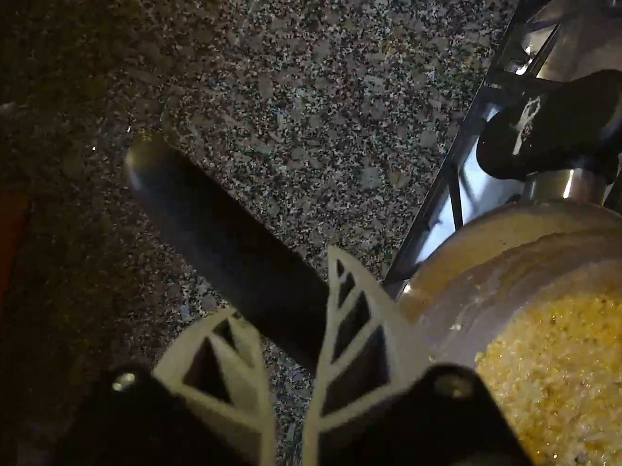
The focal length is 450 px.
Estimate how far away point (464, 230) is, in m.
0.219
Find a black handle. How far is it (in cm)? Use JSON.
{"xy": [578, 125], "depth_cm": 15.8}
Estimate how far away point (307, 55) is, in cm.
51.8
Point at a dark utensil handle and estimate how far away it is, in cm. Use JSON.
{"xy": [263, 275], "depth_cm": 10.7}
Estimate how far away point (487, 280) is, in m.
0.226
